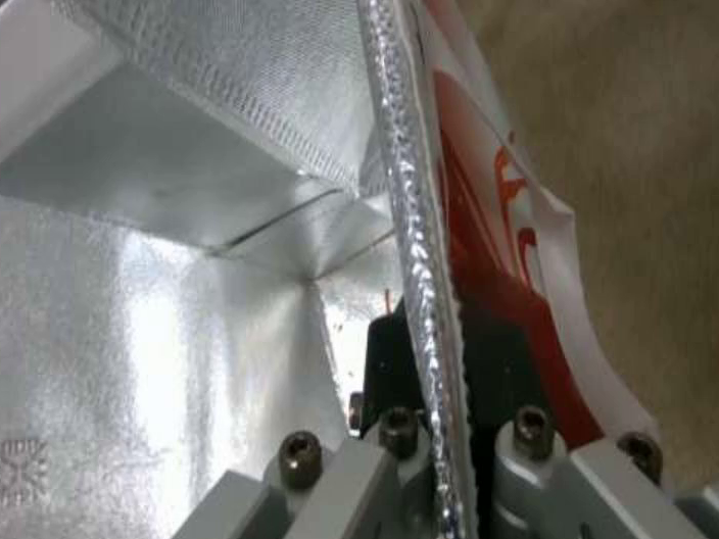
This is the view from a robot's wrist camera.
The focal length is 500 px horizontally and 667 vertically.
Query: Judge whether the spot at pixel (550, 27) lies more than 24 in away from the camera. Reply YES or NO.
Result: YES
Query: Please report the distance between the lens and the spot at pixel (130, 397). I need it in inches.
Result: 9.5 in
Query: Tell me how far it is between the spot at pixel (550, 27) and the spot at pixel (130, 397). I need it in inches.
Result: 43.2 in
